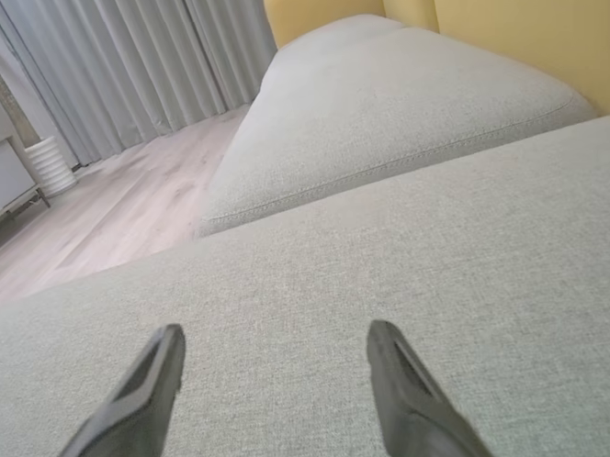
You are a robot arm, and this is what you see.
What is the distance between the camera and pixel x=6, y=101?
3.14 m

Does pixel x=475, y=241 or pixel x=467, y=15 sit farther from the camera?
pixel x=467, y=15

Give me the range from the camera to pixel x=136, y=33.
3.62 m

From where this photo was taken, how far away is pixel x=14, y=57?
3.60 m

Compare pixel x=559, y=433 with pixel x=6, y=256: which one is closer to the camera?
pixel x=559, y=433

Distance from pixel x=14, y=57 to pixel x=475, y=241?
4.31 m

